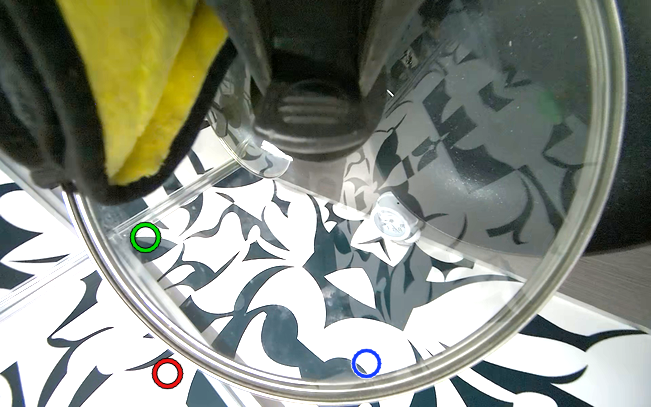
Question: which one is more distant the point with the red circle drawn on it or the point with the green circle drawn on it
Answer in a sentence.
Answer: The point with the green circle drawn on it is further away.

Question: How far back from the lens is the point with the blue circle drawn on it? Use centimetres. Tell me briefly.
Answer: 36.6 cm.

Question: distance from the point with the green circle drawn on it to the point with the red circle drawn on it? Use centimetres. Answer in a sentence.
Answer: It comes to 40.5 cm.

